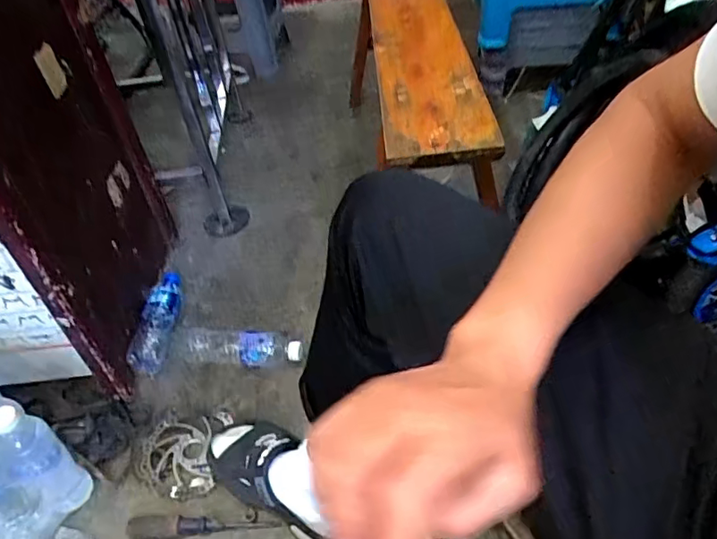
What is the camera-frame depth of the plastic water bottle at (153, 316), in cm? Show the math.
Opposite edges: (176, 271), (140, 373)
Physical size across the view ≈ 20.5 cm
Size in the image = √((176 - 140)² + (373 - 271)²) = 108 px
Focal length ≈ 560 px
Distance = focal length × physical size / size in the image = 560 × 20.5 / 108 = 106.3 cm
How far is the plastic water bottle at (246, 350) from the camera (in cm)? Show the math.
Opposite edges: (172, 344), (305, 352)
Physical size across the view ≈ 24.1 cm
Size in the image = √((305 - 172)² + (352 - 344)²) = 133 px
Distance = focal length × physical size / size in the image = 560 × 24.1 / 133 = 101.5 cm
